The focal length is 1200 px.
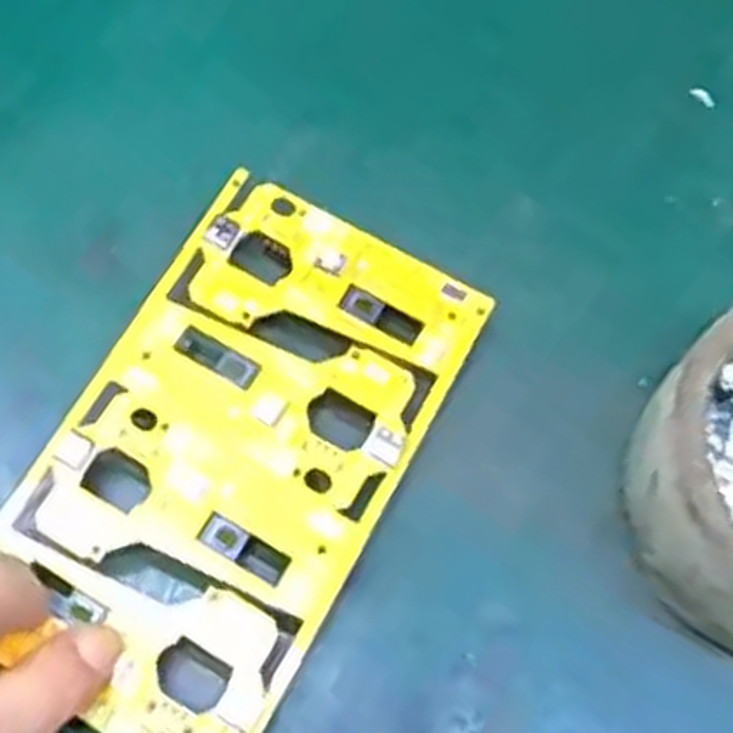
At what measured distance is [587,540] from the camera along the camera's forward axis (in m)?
0.32

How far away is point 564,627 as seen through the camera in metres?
0.32

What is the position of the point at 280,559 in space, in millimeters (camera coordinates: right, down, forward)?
(-21, 46, 298)

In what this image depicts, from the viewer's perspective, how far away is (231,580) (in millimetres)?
295

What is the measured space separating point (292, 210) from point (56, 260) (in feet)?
0.22

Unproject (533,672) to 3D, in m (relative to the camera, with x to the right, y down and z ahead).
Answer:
(0.040, 0.073, 0.313)

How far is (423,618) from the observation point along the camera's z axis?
12.40 inches

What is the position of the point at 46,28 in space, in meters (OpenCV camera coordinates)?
(-0.101, -0.106, 0.361)

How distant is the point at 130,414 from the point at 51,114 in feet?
0.34

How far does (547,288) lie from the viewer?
343 millimetres

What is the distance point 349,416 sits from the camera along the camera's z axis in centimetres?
31.0

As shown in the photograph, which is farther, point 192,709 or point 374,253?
point 374,253

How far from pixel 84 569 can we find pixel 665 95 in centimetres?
22.1

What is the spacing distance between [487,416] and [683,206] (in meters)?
0.09

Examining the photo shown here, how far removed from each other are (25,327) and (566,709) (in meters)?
0.17

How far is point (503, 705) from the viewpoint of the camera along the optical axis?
0.31 metres

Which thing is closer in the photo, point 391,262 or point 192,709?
point 192,709

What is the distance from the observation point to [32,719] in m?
0.25

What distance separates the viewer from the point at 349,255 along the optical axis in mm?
323

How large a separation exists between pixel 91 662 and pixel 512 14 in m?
0.23
